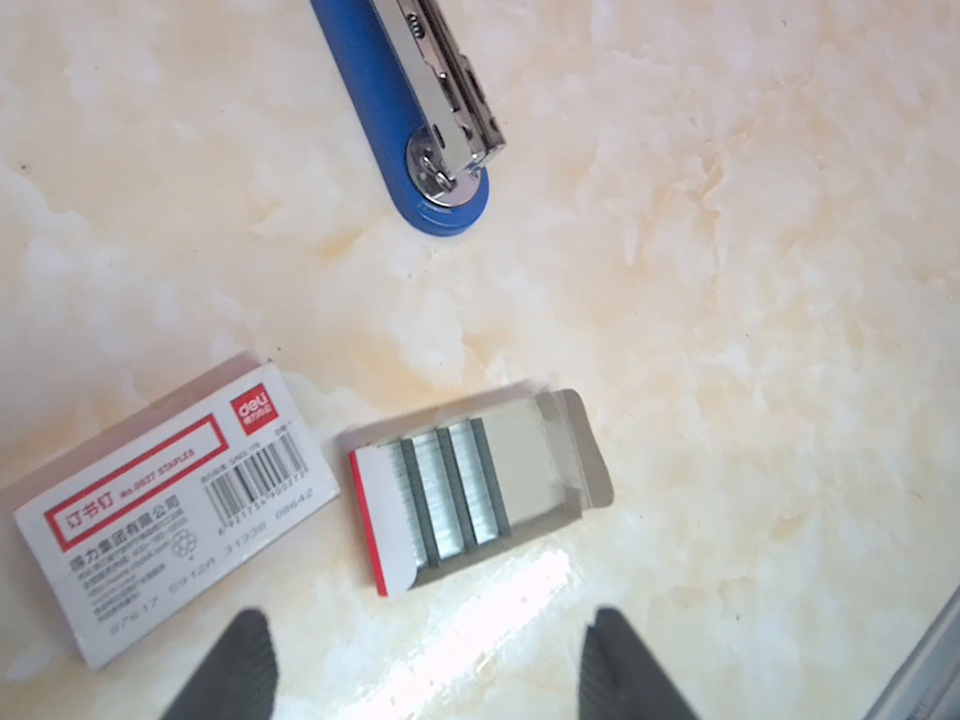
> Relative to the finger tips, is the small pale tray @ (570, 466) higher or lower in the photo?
Higher.
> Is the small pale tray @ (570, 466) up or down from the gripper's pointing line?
Down.
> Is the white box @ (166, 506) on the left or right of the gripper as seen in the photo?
Left.
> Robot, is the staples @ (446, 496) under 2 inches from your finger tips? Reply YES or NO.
NO.
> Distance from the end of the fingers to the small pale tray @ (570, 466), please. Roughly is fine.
Approx. 6 inches.
